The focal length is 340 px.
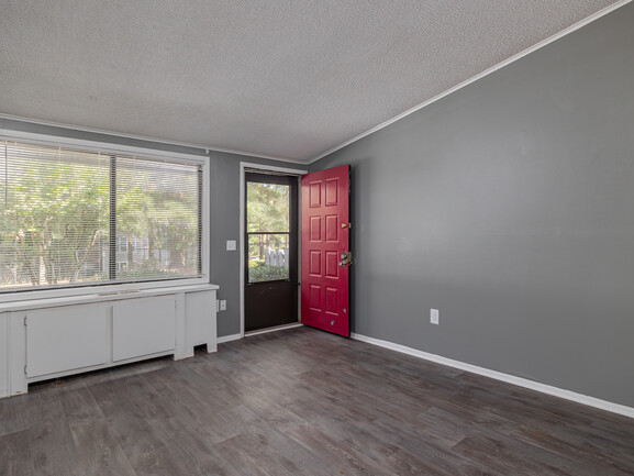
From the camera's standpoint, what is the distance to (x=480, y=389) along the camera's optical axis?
2.74 meters

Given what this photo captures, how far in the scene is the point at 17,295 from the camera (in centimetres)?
308

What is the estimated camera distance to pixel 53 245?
3.27 m

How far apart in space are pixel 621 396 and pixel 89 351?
4.28m

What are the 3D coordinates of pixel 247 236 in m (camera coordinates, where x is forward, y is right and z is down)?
(4.53, -0.93, -0.02)

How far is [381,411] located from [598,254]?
1.94 m

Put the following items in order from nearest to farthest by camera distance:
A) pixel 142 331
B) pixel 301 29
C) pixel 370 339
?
pixel 301 29 < pixel 142 331 < pixel 370 339

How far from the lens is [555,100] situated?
8.54 feet

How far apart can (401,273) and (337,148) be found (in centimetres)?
188

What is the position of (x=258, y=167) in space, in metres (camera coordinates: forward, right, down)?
(4.49, -0.77, -0.94)

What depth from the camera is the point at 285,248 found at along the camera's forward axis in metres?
4.88

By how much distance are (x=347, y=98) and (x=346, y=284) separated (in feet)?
7.06

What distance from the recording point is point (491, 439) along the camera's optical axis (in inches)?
81.6

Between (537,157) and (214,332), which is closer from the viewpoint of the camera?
(537,157)

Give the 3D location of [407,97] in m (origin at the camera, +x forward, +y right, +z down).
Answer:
(3.27, 0.88, -1.37)

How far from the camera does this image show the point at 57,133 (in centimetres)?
328

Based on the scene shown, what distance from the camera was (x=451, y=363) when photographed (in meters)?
3.24

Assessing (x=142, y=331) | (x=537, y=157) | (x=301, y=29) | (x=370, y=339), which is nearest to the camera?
(x=301, y=29)

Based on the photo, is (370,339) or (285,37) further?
(370,339)

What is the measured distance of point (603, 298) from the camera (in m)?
2.39

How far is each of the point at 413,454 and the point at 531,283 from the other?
1689 millimetres

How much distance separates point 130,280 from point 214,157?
173cm

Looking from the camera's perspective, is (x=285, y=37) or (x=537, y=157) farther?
(x=537, y=157)
